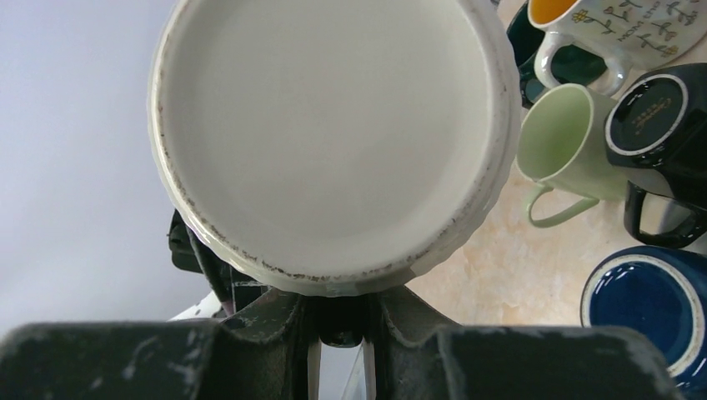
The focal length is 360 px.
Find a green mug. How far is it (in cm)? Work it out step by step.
Pixel: (558, 125)
Opposite edges: (560, 85), (577, 213)
Apparent span = √((577 − 560)² + (213 − 85)²) = 129 px
Physical span ≈ 12.0 cm
Depth = focal length × physical span / apparent span = 360 × 12.0 / 129 = 33.5 cm
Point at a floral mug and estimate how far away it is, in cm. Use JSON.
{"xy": [639, 32], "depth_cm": 29.0}
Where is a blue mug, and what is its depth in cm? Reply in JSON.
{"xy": [644, 295], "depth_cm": 20.4}
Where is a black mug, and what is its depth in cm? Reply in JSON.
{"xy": [656, 120], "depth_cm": 19.5}
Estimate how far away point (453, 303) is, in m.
0.545
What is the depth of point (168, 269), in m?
0.723
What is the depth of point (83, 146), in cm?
64.1
